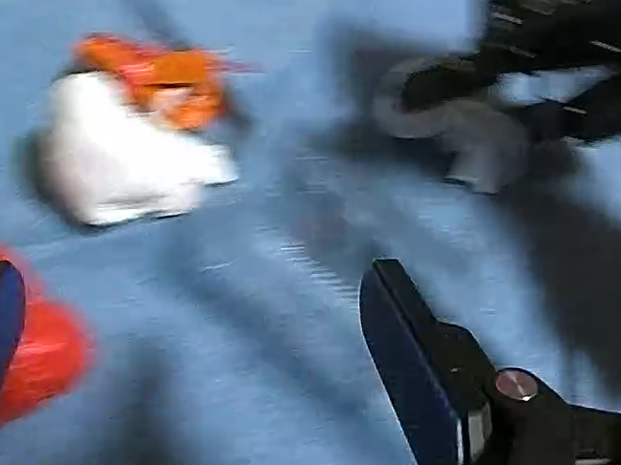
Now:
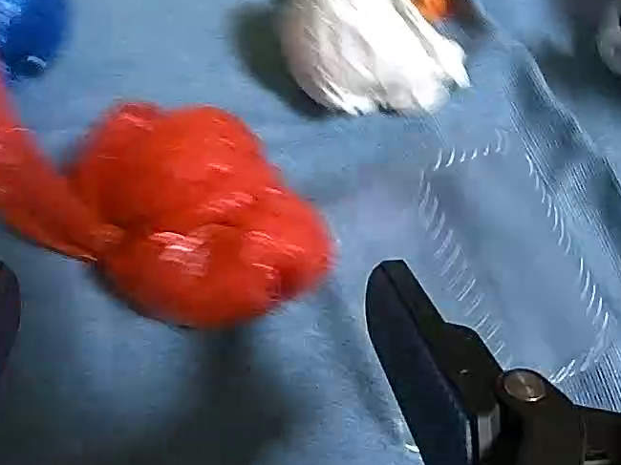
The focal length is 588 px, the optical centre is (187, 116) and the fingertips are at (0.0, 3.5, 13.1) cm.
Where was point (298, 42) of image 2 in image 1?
[56, 169]
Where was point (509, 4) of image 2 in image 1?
[288, 90]
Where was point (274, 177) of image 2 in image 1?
[33, 292]
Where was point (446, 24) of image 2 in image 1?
[214, 125]
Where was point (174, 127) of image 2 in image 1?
out of view
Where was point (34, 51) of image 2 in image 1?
out of view
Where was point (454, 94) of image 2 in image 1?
[219, 190]
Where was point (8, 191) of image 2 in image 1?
out of view
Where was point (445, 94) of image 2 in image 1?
[210, 192]
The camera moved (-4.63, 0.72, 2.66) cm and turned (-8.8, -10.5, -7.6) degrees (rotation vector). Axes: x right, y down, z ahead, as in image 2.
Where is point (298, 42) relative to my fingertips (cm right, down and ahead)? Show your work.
Match in image 1: (56, 169)
Lens distortion: small
With the camera's turn undone = (56, 169) rotated by (8.8, 10.5, 7.6) degrees = (166, 68)
Disparity in x = 166 − 298 = -132 px
Pixels from centre = 166 − 187 = -21 px
Depth = (focal length × move right − pixels from centre × move ahead) / disparity = (588 × (-4.63) − (-21) × 2.66) / (-132) = (-2722.44 − (-55.86)) / (-132) = -2666.58 / (-132) = 20.2 cm
Right of the camera = (x − centre x) × depth / focal length = (298 − 187) × 20.2 / 588 = 3.8 cm
Down from the camera = (y − centre y) × depth / focal length = (42 − 116) × 20.2 / 588 = -2.5 cm
From the fingertips = (right, down, depth) − fingertips = (3.8, -2.5, 20.2) − (0.0, 3.5, 13.1) = (3.8, -6.0, 7.1) cm
Would closing now pinch that exact spot? no
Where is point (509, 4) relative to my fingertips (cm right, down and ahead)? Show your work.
Match in image 1: (288, 90)
Lens distortion: too large to triangulate
Estimated depth ≈ 23.8 cm
Right of the camera ≈ 14.8 cm
Down from the camera ≈ -5.2 cm
From the fingertips = (right, down, depth) − fingertips = (14.8, -5.2, 23.8) − (0.0, 3.5, 13.1) = (14.8, -8.7, 10.7) cm
Would closing now pinch that exact spot? no
